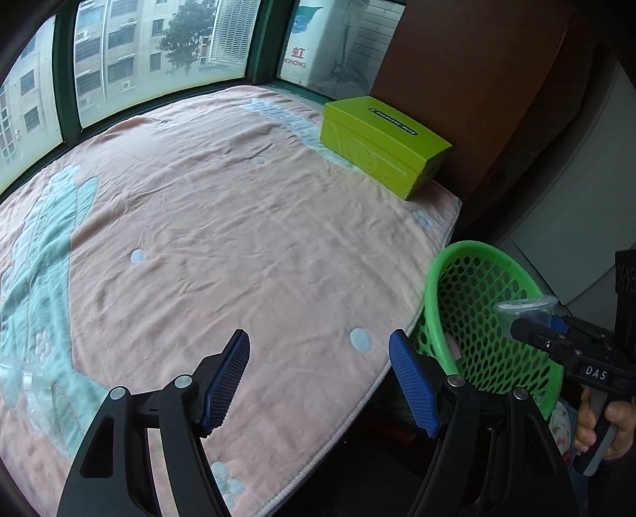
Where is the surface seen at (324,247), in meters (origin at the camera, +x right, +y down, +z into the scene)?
(0.008, -0.027, 0.279)

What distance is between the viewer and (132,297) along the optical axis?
0.624ft

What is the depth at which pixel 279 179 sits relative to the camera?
1.096 feet

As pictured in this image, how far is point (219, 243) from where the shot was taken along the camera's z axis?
25.0cm

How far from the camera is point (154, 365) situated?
164 millimetres

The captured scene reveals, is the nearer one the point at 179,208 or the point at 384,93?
the point at 179,208

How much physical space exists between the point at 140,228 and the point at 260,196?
0.163 meters

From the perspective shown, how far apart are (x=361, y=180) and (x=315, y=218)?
0.137 meters

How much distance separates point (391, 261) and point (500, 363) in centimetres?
29.6

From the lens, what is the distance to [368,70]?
0.896 meters

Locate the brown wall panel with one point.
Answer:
[477,80]

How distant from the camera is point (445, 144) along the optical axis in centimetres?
35.9

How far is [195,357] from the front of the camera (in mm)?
179

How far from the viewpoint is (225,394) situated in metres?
0.080

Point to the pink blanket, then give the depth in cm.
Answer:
[238, 222], 27.3 cm

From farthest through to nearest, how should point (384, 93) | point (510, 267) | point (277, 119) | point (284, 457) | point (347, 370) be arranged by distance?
1. point (277, 119)
2. point (384, 93)
3. point (510, 267)
4. point (347, 370)
5. point (284, 457)

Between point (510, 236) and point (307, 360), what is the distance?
2.436ft

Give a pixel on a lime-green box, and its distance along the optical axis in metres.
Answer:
(381, 143), 0.343 metres

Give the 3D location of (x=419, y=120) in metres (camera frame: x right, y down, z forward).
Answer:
(0.210, -0.306, 0.400)

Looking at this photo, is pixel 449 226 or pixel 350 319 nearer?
pixel 350 319
